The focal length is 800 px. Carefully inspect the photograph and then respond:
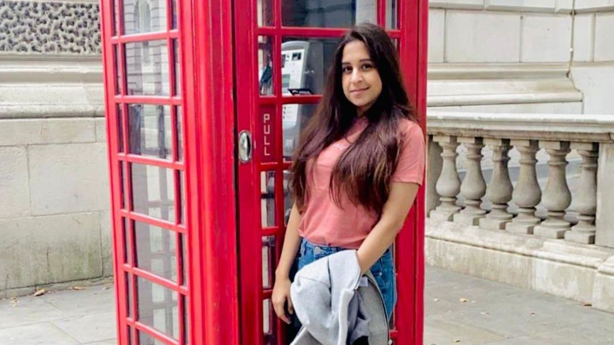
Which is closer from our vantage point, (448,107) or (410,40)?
(410,40)

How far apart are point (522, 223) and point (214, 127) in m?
3.71

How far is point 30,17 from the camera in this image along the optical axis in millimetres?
6071

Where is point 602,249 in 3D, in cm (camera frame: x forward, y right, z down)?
(535, 198, 51)

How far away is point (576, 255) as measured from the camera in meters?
5.41

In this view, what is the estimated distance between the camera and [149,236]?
11.0ft

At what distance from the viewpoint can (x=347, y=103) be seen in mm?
2850

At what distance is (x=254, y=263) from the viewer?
9.72 feet

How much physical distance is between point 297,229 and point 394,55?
2.34 feet

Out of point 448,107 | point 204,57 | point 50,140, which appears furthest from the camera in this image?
point 448,107

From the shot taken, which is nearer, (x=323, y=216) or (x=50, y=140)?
(x=323, y=216)

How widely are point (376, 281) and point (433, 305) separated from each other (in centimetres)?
277

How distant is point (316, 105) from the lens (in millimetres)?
3043

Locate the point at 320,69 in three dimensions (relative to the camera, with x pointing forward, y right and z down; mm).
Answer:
(3086, 54, -397)

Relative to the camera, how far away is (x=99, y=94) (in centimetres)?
625

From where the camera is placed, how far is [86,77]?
629 cm

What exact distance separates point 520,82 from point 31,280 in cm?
632

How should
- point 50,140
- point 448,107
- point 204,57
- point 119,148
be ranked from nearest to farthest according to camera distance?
point 204,57, point 119,148, point 50,140, point 448,107

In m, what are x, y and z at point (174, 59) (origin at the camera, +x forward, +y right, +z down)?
(2.92, -0.49, -0.41)

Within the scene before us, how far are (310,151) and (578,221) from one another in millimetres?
3494

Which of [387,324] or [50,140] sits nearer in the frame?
[387,324]

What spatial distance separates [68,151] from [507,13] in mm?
5911

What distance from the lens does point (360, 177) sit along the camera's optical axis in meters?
2.64
